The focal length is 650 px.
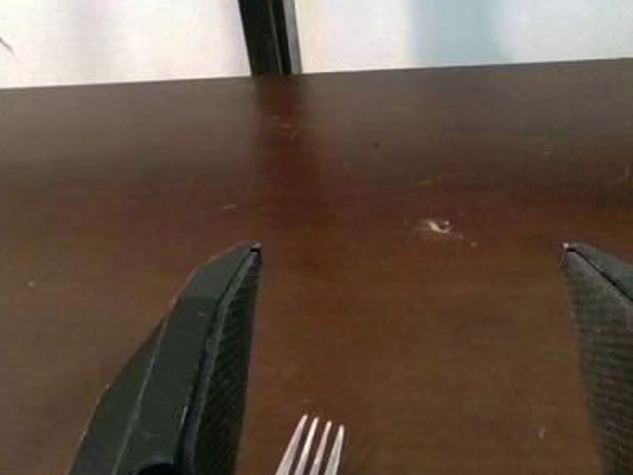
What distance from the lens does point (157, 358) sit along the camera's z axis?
0.080 m

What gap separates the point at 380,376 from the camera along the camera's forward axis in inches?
11.35

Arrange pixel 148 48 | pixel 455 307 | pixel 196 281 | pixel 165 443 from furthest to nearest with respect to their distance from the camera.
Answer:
pixel 148 48 > pixel 455 307 > pixel 196 281 > pixel 165 443

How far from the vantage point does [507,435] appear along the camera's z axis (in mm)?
253

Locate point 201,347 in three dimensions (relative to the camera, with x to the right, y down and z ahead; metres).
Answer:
(-0.014, 0.013, 0.081)

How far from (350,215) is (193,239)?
98mm

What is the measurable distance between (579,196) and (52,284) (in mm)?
317

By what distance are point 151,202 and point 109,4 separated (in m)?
0.376

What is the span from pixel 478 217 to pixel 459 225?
0.046 ft

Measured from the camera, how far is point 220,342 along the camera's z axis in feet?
0.274

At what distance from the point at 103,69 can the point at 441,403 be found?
0.630 meters

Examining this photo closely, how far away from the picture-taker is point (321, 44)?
27.82 inches

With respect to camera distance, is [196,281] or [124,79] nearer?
[196,281]

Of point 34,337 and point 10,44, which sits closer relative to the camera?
point 34,337

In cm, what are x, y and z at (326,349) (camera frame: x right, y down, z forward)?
(0.5, 5.1, 30.8)

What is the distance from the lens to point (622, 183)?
0.397 metres

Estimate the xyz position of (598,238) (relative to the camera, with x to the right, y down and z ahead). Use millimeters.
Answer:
(157, 0, 355)

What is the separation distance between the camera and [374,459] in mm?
253

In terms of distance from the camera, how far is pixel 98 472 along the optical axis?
0.226 ft

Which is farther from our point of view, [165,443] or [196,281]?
[196,281]

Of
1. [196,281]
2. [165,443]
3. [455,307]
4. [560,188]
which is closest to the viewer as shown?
[165,443]

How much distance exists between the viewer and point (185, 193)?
456 millimetres

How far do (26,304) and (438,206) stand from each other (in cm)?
24.5
